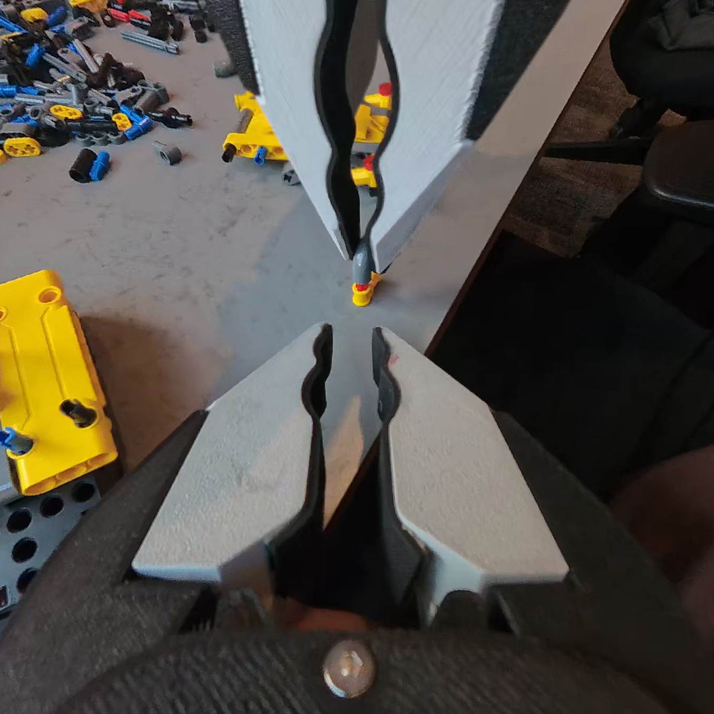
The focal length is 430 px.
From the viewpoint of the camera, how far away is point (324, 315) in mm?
178

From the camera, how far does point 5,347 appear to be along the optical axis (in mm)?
128

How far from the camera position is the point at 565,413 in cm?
25.6

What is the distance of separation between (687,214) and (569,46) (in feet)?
0.493

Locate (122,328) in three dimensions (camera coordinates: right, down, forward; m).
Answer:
(-0.095, -0.011, 0.171)

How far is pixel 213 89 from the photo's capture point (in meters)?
0.257

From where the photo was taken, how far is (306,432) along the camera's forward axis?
0.089 meters

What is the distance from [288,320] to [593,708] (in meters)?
0.151

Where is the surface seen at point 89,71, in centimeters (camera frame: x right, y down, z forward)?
(-16.0, -16.9, 25.9)

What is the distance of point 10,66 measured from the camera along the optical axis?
0.246 meters

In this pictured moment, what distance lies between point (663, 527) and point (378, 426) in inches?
4.91

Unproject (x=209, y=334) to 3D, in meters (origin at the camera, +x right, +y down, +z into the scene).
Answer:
(-0.060, -0.008, 0.172)

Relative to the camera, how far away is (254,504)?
0.073m

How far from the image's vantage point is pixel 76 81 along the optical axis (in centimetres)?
24.7

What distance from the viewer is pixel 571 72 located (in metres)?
0.281
